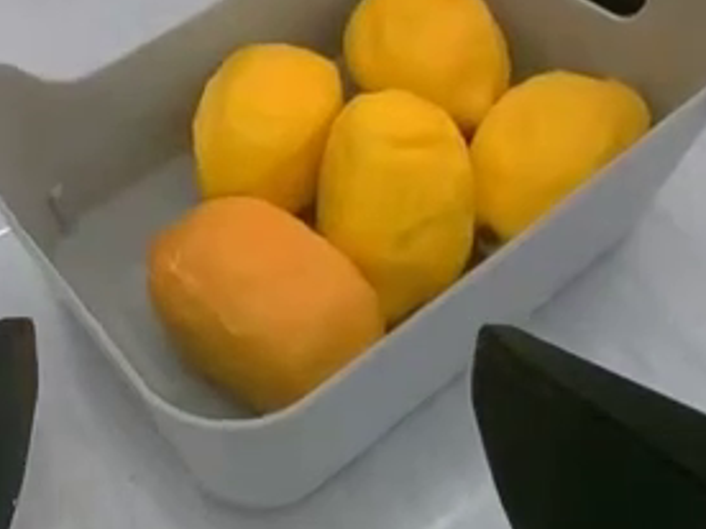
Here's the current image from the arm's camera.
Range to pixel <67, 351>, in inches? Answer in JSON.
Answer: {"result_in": 10.3}
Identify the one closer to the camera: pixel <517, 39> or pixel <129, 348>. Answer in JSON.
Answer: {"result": "pixel <129, 348>"}
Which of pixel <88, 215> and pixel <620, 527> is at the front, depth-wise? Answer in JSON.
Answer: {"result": "pixel <620, 527>"}
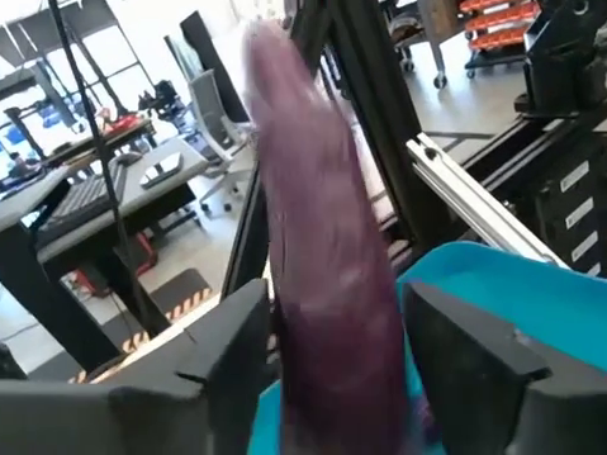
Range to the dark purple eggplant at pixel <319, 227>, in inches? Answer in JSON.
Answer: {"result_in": 3.2}
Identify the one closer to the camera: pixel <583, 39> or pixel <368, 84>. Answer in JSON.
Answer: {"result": "pixel <368, 84>"}
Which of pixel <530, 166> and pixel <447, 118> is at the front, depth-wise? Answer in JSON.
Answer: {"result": "pixel <530, 166>"}
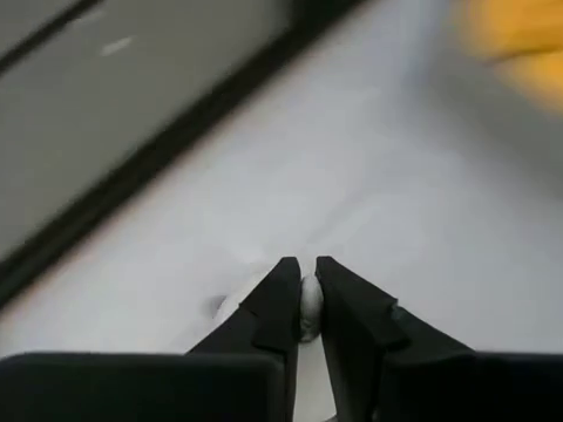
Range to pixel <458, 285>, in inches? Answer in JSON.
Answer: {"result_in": 10.0}
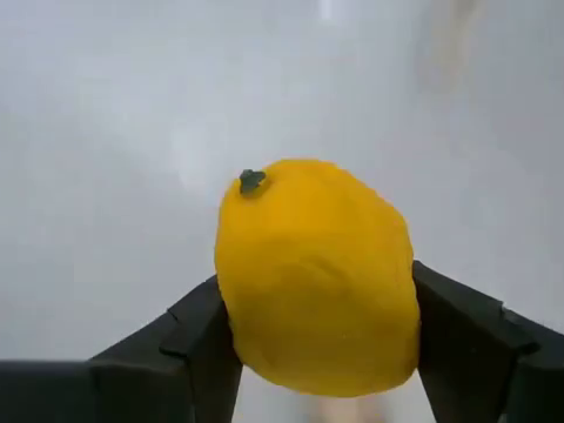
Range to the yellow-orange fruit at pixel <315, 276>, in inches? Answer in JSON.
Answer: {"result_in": 2.7}
